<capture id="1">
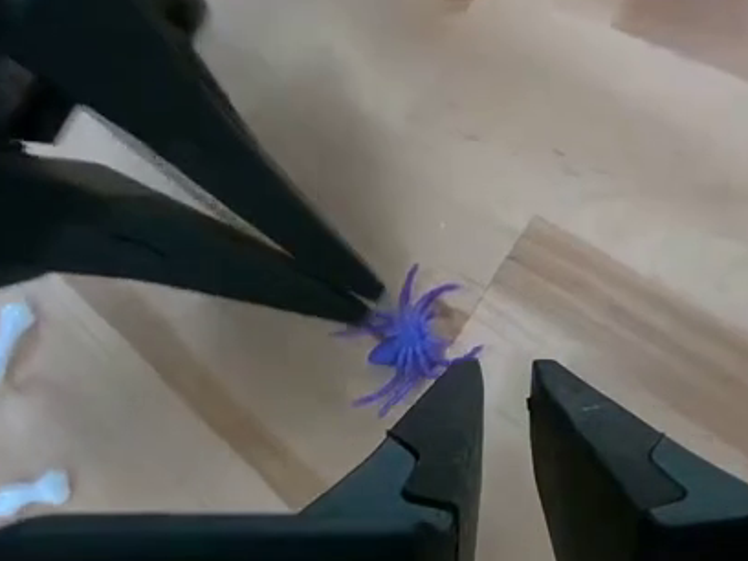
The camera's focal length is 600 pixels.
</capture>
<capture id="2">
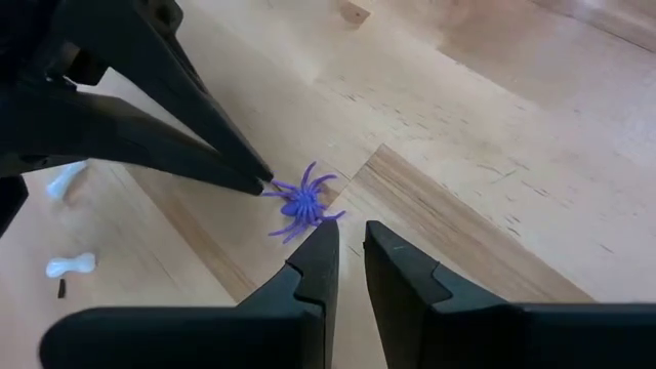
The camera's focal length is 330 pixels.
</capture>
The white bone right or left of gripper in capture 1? Left.
